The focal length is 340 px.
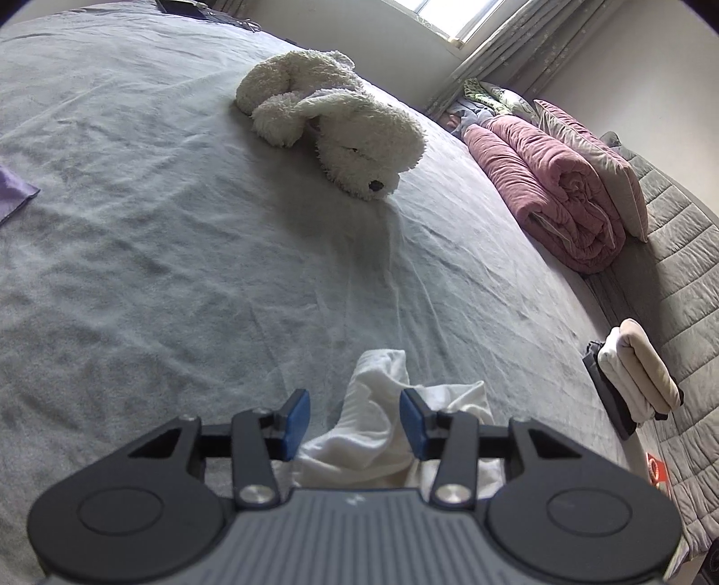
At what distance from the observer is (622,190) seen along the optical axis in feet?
2.494

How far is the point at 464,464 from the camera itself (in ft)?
0.235

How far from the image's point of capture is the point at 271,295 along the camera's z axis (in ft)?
0.716

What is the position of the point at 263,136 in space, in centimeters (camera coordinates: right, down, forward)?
(-10.3, -20.5, 33.4)

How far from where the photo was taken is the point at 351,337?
0.235m

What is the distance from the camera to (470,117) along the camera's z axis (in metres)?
1.587

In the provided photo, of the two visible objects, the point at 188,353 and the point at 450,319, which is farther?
the point at 450,319

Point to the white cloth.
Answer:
(381, 431)

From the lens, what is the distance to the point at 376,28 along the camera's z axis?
163.8 centimetres

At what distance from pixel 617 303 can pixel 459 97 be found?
1.699 metres

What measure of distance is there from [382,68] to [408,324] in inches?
91.47

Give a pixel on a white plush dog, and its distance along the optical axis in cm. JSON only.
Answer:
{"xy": [332, 130], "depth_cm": 33.5}

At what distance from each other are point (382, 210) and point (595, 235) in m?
0.978

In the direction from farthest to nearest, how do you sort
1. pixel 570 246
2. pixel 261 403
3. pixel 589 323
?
pixel 570 246
pixel 589 323
pixel 261 403

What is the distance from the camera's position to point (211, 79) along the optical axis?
0.383 m

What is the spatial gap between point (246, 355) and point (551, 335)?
497mm

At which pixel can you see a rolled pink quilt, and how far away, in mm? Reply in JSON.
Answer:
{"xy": [552, 193], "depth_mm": 857}

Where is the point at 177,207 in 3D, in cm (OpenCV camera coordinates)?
(-12.9, -7.9, 21.1)

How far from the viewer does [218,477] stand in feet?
0.433

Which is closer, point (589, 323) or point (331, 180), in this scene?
point (331, 180)
